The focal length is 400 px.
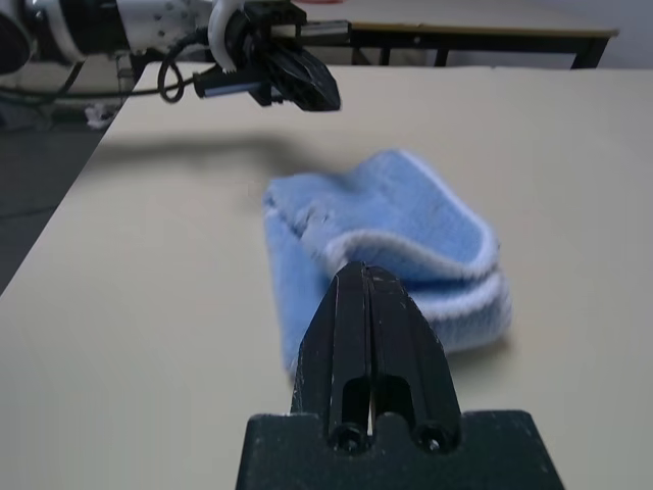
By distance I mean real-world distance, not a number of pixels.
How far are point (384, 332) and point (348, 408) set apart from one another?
2.0cm

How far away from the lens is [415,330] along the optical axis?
0.091m

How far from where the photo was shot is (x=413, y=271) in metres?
0.209

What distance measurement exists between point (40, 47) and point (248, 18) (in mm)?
193

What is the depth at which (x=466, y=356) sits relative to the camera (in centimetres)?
22.4

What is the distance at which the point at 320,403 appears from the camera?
0.074 metres

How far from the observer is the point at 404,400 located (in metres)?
0.076

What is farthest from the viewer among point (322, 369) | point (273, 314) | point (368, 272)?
point (273, 314)

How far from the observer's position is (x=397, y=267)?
208 mm

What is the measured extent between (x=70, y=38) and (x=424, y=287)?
0.371m

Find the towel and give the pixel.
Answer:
(408, 214)

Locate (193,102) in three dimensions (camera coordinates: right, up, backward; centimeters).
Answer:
(-15.5, 17.1, -48.1)

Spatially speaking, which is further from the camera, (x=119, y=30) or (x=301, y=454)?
(x=119, y=30)

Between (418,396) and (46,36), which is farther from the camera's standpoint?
(46,36)

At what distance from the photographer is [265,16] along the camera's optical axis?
312 mm

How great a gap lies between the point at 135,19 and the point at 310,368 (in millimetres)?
392

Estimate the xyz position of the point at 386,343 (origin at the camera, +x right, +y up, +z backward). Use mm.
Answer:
(14, -21, -87)

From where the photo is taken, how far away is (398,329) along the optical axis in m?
0.090
